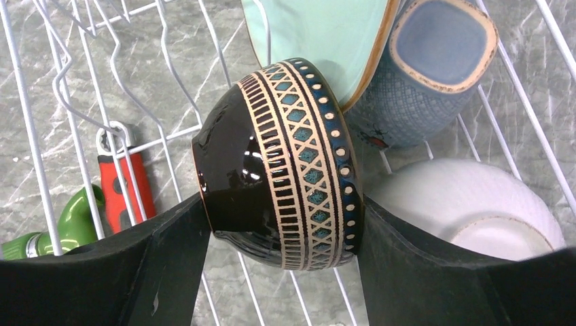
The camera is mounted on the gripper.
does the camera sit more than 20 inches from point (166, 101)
nope

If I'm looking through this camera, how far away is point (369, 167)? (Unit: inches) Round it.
9

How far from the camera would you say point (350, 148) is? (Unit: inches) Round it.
5

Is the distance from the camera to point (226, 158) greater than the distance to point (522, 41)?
nope

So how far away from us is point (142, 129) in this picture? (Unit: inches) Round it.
10

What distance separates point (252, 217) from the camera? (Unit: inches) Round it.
5

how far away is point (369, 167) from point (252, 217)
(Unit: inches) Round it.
5

